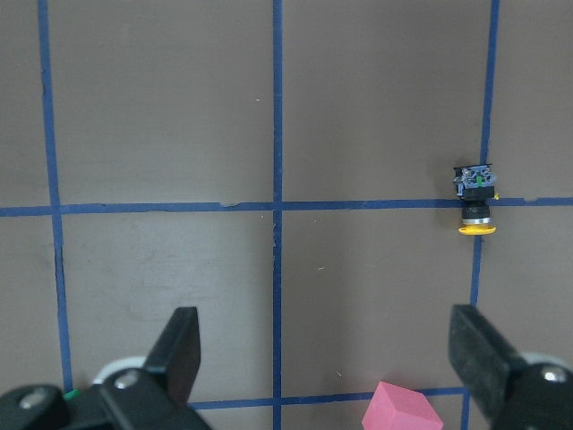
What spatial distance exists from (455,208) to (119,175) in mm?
382

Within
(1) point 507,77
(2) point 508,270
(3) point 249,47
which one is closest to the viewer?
(3) point 249,47

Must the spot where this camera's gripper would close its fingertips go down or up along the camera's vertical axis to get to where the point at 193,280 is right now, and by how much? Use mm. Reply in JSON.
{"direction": "down", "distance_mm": 38}

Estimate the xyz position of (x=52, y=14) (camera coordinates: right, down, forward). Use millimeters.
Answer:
(-246, -202, 424)

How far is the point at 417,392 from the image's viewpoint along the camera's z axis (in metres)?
0.516

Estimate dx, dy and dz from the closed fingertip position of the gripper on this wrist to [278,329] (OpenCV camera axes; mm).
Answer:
(-29, 97, 333)

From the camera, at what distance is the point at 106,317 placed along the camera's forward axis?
1.547ft

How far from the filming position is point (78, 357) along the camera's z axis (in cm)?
47.5

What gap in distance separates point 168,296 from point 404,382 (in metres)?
0.304

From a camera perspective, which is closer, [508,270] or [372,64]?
[372,64]

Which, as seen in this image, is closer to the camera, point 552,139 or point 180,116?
point 180,116

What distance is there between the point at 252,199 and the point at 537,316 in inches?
15.12

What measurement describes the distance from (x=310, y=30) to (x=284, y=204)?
0.622ft

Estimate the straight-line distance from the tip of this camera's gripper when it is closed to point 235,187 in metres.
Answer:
0.322

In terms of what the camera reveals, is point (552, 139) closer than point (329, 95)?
No

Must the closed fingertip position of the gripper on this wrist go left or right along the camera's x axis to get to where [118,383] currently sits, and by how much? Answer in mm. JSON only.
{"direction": "left", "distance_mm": 52}

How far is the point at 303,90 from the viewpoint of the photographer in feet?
1.500

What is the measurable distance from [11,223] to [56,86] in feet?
0.506

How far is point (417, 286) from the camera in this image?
0.502 meters

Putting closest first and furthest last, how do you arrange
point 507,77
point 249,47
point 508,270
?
point 249,47, point 507,77, point 508,270

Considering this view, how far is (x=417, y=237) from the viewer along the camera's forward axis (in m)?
0.494

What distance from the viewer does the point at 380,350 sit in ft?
1.669

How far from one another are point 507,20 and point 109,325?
0.564 metres

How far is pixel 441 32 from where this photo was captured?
46.2 cm

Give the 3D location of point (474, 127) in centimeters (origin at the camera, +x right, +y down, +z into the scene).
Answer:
(20.8, -9.9, 48.1)

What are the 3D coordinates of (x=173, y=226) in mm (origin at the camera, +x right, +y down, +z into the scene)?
(-134, 14, 465)

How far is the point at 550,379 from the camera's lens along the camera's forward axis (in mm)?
96
